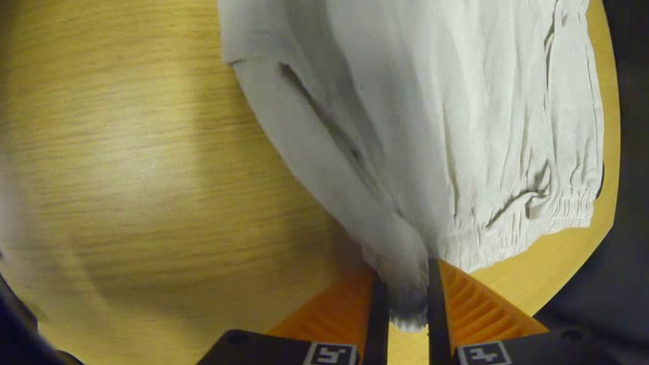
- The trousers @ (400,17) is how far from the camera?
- I'd say 109 millimeters.
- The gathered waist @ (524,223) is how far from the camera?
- I'd say 166 millimeters.
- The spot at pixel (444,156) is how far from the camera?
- I'd say 133 millimeters.
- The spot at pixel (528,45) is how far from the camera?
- I'd say 144 millimeters.
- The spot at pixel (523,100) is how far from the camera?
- I'd say 150 millimeters.
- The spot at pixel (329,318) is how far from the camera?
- I'd say 95 millimeters.
